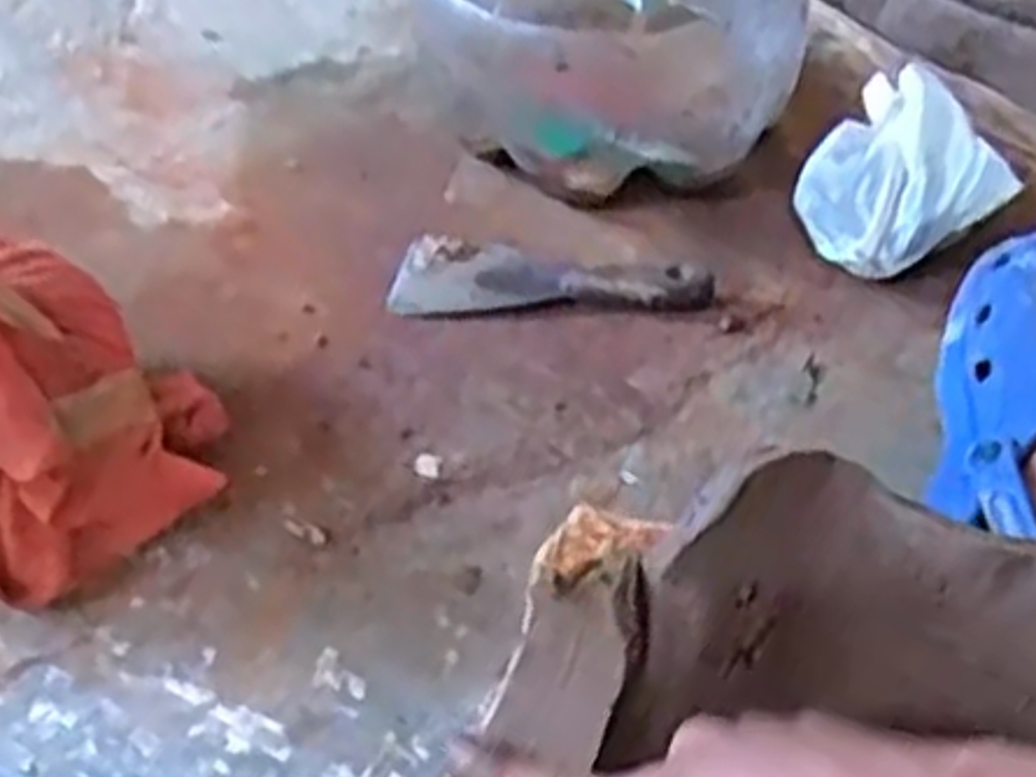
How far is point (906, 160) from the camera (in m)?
0.835
